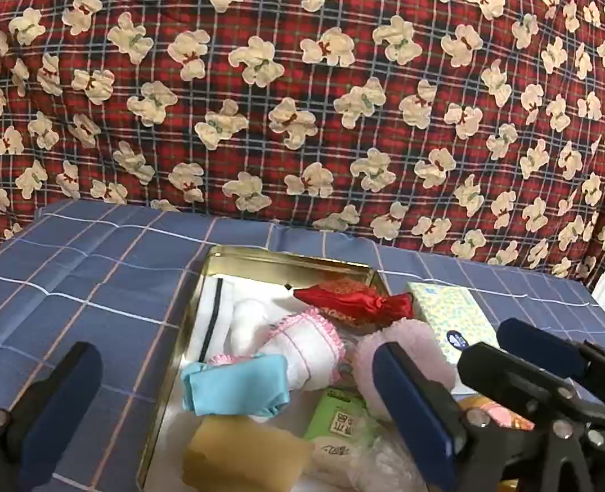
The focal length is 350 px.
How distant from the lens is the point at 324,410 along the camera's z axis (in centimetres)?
22.7

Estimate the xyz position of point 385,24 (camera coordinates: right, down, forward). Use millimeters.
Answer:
(131, -306, 403)

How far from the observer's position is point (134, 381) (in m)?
0.240

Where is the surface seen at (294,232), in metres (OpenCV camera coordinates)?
(-0.013, -0.022, 0.545)

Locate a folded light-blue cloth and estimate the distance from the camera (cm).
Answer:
(234, 384), 18.4 cm

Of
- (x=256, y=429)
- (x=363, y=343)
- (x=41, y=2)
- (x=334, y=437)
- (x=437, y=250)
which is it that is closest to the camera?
(x=256, y=429)

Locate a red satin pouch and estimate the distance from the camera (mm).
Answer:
[350, 304], 308 mm

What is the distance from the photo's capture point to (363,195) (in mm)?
539

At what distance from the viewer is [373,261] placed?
51.7cm

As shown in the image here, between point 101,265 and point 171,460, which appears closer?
point 171,460

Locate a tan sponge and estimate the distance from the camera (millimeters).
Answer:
(245, 461), 148 millimeters

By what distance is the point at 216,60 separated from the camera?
16.17 inches

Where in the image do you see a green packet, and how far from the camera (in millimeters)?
(338, 421), 220 millimeters

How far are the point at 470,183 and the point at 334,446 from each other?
50.6 cm

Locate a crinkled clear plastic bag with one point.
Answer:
(375, 470)

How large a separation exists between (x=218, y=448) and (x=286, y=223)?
43.2 centimetres

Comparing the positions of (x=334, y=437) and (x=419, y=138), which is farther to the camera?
(x=419, y=138)

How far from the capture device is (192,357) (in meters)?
0.262

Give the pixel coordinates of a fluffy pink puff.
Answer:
(368, 360)

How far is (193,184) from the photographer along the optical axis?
511mm

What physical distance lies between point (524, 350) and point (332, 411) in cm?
13.8

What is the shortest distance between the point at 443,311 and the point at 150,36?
507mm

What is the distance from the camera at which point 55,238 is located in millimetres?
387
